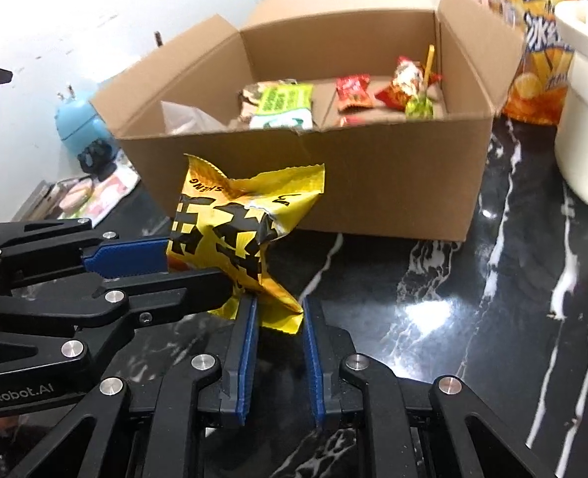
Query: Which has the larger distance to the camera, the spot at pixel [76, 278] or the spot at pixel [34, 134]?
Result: spot at pixel [34, 134]
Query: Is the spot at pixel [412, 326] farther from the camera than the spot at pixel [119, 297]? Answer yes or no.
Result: yes
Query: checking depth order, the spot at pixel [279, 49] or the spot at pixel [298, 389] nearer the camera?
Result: spot at pixel [298, 389]
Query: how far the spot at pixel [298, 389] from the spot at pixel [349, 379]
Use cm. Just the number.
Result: 7.6
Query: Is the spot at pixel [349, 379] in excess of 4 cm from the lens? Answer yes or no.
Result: yes
